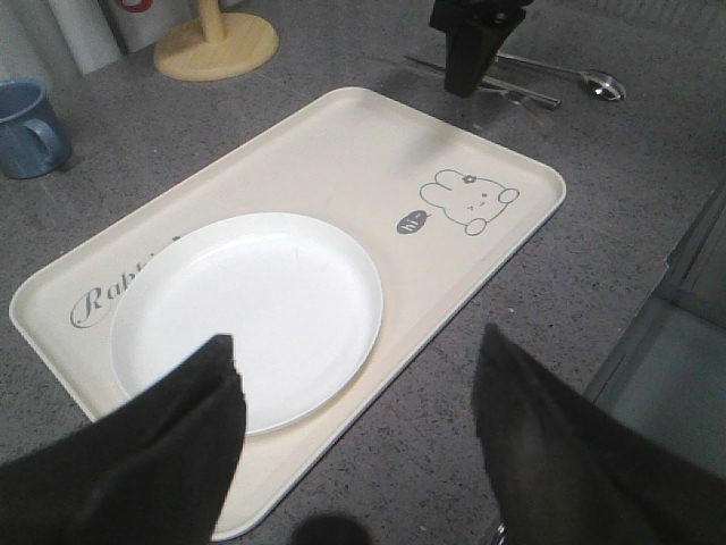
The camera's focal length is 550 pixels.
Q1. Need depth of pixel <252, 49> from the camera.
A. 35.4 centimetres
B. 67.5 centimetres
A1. B

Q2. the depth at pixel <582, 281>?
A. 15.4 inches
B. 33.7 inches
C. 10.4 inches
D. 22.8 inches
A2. A

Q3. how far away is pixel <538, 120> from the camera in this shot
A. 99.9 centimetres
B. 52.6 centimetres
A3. B

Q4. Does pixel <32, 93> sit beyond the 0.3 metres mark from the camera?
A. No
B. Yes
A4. B

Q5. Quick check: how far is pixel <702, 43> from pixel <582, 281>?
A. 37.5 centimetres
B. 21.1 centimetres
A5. A

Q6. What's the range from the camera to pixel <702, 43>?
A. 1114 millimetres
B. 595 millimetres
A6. B

